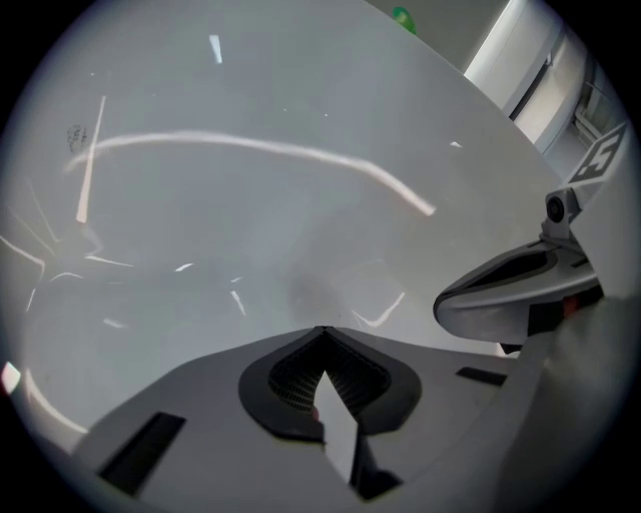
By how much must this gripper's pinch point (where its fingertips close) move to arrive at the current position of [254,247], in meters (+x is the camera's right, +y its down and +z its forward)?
(-0.098, -0.062, 0.085)

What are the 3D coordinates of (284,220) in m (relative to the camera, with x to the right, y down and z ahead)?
(-0.049, -0.045, 0.198)

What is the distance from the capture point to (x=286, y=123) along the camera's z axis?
0.448 feet

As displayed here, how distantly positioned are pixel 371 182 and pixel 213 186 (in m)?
0.197

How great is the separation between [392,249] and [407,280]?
0.196ft

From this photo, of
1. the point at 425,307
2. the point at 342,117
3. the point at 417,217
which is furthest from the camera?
the point at 425,307

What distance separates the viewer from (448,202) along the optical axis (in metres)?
0.165

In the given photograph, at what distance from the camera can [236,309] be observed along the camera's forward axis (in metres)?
0.185

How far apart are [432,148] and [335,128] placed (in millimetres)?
132

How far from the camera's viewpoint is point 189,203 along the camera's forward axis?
13.7 centimetres

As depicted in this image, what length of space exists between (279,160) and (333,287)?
0.200 metres

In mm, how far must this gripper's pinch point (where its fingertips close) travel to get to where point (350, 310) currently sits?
155

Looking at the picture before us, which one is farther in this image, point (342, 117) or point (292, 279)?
point (292, 279)

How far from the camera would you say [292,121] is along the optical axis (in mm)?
136

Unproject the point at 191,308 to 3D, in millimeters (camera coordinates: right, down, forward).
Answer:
(-171, 71, 157)

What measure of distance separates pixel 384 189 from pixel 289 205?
0.429ft

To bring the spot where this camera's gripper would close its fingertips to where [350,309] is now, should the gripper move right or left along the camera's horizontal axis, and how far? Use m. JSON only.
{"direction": "right", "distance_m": 0.042}

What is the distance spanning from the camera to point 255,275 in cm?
20.2

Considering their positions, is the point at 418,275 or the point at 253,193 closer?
the point at 253,193

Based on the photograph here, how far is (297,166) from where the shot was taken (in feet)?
0.555

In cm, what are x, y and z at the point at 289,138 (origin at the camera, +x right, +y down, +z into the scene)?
(-3.7, -13.5, 14.9)

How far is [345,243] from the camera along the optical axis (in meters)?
0.232

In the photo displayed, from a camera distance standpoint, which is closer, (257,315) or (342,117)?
(342,117)

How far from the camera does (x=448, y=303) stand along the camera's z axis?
7.4 cm

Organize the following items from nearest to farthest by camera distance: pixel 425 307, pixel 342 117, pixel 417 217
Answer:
pixel 342 117 → pixel 417 217 → pixel 425 307

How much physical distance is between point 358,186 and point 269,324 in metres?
0.230

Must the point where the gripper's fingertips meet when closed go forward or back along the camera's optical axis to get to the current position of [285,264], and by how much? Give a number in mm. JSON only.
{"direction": "forward", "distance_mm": 110}
